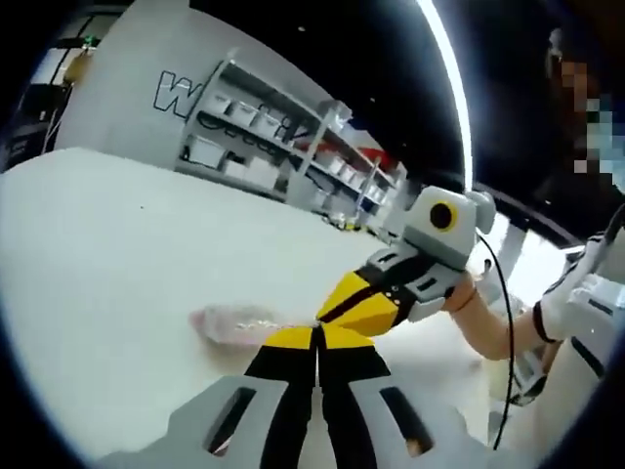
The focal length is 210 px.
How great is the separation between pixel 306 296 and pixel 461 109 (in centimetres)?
223.0

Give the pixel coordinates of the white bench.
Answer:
(107,254)

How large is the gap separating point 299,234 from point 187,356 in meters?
0.59

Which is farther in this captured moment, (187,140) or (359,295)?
(187,140)

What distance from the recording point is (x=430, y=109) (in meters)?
2.42

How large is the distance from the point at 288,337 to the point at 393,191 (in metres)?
4.17

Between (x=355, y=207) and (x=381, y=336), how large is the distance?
10.115 feet

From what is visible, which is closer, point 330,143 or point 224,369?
point 224,369

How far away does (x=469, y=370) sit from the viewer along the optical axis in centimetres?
23.2

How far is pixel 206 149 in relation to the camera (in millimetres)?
1649

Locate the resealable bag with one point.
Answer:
(237, 323)

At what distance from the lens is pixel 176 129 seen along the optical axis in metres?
1.26

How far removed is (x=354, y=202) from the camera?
3304mm

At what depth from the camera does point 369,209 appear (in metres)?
3.74

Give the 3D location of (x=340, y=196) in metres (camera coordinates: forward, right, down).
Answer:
(3.127, 0.350, -0.576)

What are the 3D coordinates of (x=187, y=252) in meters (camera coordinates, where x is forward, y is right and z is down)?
(0.254, -0.188, 0.026)

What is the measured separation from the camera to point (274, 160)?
88.44 inches

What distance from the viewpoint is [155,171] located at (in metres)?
0.60

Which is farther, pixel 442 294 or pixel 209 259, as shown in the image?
pixel 209 259
